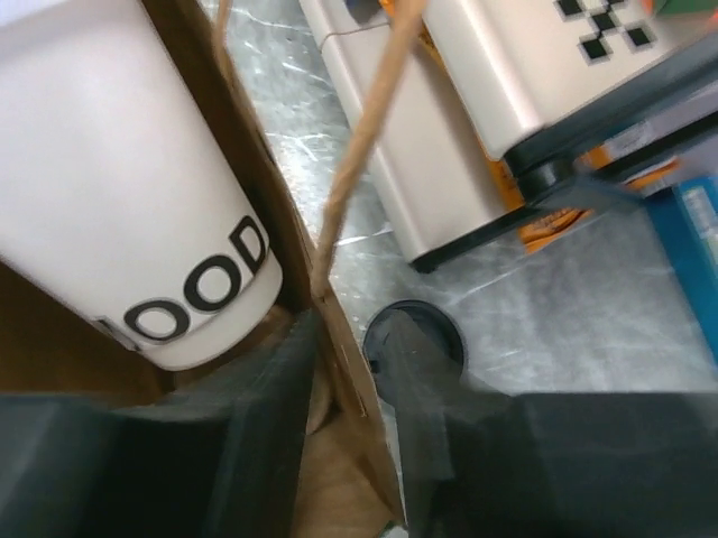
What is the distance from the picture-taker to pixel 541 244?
0.380 m

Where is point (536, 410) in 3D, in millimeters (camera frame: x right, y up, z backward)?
(13, -11, -33)

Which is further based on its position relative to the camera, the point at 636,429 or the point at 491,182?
the point at 491,182

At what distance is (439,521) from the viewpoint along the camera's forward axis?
5.5cm

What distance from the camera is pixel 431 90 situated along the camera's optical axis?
41.7 centimetres

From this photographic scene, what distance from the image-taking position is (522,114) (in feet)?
0.601

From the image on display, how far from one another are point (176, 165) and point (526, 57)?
0.501 feet

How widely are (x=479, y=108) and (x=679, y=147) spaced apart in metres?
0.151

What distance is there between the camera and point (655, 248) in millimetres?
432

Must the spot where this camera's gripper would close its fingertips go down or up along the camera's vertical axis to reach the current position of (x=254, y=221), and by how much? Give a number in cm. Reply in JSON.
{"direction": "up", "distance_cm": 3.4}

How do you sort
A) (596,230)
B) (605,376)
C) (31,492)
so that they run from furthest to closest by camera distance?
(596,230), (605,376), (31,492)

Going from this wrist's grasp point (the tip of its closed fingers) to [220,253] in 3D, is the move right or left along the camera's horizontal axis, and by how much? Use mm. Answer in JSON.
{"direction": "left", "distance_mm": 41}

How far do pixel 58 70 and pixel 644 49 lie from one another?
226 millimetres

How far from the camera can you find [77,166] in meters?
0.107

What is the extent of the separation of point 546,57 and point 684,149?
13.7 cm

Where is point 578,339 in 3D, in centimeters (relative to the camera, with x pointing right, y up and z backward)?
(19.4, -6.7, -40.4)

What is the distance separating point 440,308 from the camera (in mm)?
382

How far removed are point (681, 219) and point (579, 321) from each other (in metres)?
0.138

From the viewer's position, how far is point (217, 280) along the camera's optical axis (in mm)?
139

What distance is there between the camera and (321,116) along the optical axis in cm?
42.8

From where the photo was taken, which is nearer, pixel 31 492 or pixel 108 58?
pixel 31 492

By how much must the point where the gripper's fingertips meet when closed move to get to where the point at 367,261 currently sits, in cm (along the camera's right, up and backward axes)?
(0.5, 2.3, -25.1)

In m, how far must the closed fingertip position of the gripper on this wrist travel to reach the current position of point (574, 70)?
0.148

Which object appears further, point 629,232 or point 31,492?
point 629,232

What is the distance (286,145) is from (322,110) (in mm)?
51

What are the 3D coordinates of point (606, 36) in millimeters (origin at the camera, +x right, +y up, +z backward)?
(109, 105, -199)

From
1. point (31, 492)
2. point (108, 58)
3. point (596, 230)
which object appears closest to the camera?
point (31, 492)
